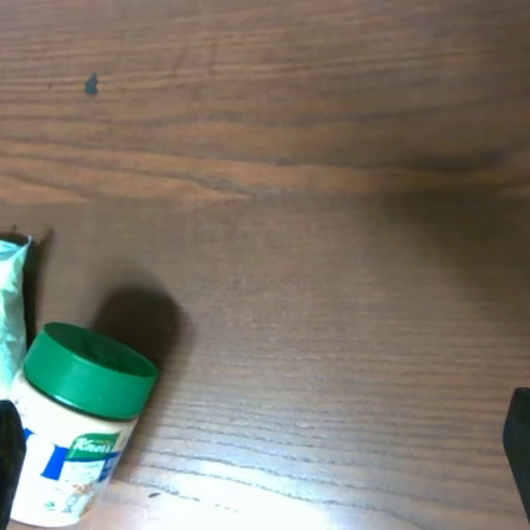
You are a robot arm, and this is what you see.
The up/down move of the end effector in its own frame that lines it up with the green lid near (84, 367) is 6.7 centimetres down.
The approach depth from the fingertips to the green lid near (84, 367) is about 11.2 centimetres.
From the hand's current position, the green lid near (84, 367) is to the left.
